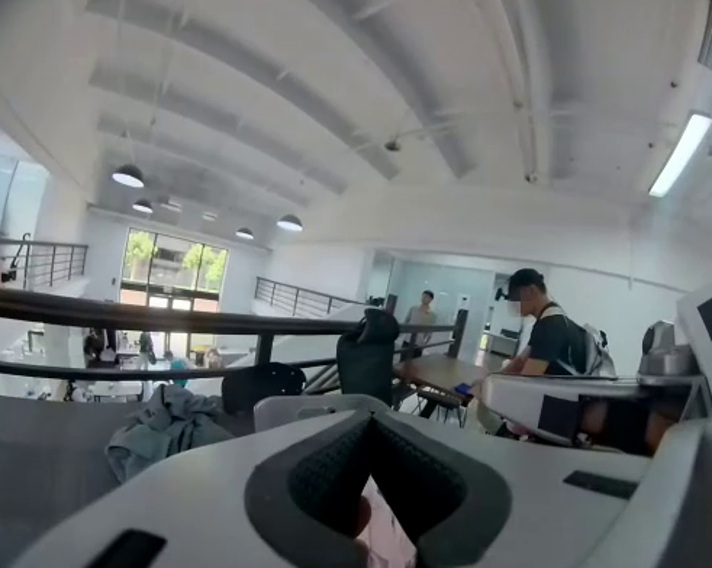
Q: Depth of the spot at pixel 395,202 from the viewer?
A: 439.3 cm
